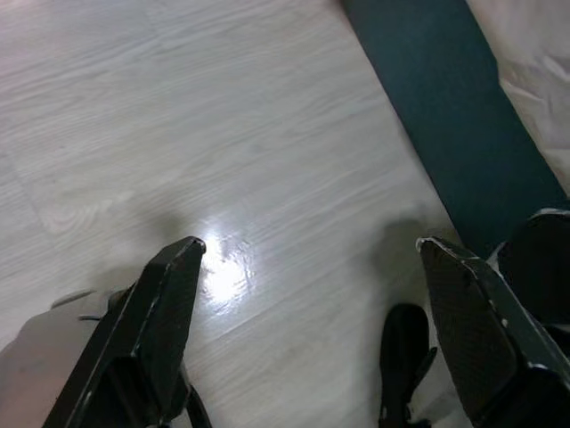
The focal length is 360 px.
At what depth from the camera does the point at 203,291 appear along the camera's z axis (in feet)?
1.604

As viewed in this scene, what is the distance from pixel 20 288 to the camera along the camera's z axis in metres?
0.436

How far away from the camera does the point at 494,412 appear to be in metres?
0.071

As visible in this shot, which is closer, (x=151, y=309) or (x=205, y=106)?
(x=151, y=309)

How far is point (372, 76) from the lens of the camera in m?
0.590

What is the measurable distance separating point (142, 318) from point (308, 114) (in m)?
0.514

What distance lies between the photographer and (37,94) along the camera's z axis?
46.4cm

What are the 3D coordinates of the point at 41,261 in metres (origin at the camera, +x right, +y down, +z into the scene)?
(-0.305, 0.061, 0.445)

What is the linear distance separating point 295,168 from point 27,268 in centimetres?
37.0

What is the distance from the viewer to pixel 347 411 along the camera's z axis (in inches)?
20.17

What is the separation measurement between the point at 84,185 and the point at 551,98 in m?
0.532

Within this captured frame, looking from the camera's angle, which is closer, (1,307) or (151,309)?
(151,309)

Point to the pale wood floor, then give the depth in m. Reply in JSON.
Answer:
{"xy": [223, 134], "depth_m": 0.517}

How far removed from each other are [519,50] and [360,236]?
0.302 metres

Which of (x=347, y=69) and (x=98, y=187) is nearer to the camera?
(x=98, y=187)

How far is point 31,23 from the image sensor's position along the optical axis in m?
0.474

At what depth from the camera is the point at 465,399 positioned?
81 millimetres

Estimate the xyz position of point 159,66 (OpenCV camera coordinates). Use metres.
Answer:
(-0.179, -0.206, 0.507)
